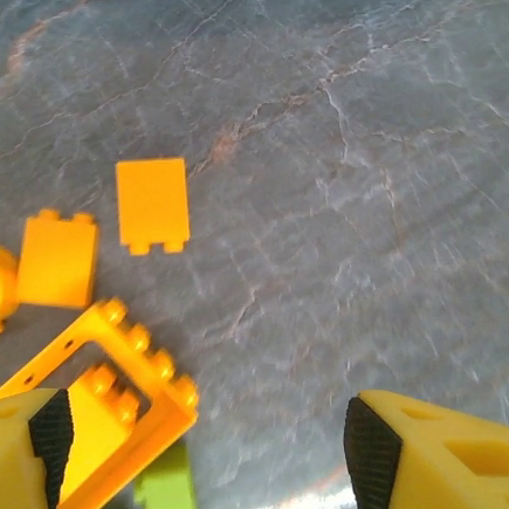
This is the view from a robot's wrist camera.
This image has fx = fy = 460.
To grasp the flat orange tile at pixel (152, 203), what opening width is needed? In cm, please. Number only. 3.2
